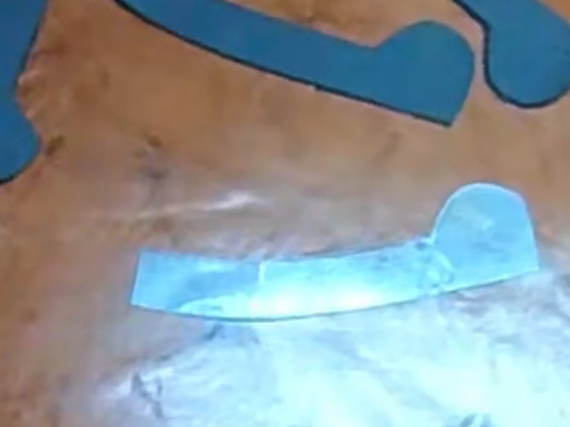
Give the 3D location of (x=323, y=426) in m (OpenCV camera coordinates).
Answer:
(0.018, 0.099, 0.506)

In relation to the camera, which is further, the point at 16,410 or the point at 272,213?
the point at 272,213

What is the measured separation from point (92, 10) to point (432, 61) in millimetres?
184

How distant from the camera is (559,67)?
58.8 centimetres

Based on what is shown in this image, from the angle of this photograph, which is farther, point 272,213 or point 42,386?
point 272,213

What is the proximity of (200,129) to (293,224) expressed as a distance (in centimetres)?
7.0

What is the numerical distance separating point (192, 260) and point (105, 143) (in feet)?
0.257

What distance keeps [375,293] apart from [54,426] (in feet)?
0.550

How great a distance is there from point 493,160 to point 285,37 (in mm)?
127

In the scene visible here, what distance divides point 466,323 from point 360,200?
82mm

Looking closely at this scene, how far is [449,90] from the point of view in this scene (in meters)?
0.586

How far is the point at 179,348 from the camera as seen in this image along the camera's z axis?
513 millimetres

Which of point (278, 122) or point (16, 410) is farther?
point (278, 122)

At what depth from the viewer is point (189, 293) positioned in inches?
20.69

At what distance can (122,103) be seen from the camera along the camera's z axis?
56.3 centimetres

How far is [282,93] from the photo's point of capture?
0.577 m

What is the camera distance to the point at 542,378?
0.529 m

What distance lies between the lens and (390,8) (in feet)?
1.975

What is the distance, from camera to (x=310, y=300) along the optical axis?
531 millimetres

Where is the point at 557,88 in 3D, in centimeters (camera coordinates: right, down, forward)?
(14.3, -6.6, 58.6)

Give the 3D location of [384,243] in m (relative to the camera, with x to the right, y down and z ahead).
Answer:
(0.050, 0.015, 0.547)
